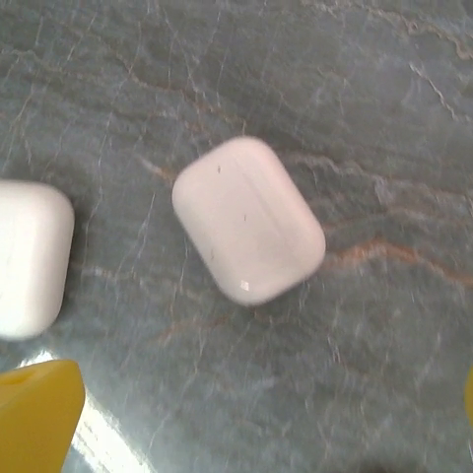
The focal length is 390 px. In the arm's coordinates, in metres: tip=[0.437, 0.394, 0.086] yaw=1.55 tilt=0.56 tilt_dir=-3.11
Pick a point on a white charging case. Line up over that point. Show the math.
White charging case: pixel (13, 226)
Spot straight below the gripper: (278, 335)
Error right in the image ≈ -0.098 m
Error up in the image ≈ 0.043 m
Image right, in the arm's axes = (cos(yaw), sin(yaw)) = (cos(1.55), sin(1.55)) = (0.021, 1.000)
Image up, in the arm's axes = (-sin(yaw), cos(yaw)) = (-1.000, 0.021)
Move = error right × image right + error up × image up = -0.098 × (0.021, 1.000) + 0.043 × (-1.000, 0.021) = (-0.045, -0.097) m
Goal = tip + move = (0.437, 0.394) + (-0.045, -0.097) = (0.392, 0.297) m
Length of the move = √((-0.045)² + (-0.097)²) = 0.107 m
Lined up before the move (within 0.02 m)? 0.107 ≥ 0.02, so no
